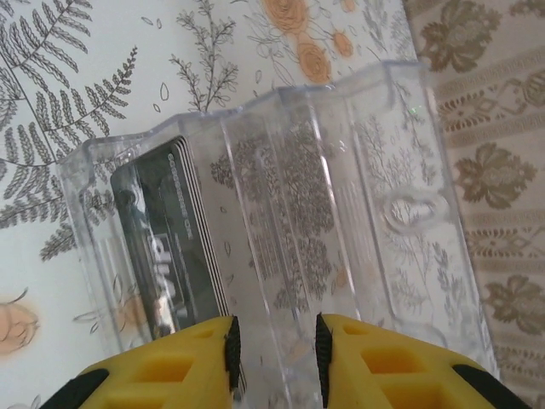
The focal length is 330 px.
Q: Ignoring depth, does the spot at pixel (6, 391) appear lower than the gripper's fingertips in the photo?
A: yes
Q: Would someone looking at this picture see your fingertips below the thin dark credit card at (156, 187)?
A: yes
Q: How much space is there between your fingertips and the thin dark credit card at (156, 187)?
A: approx. 61 millimetres
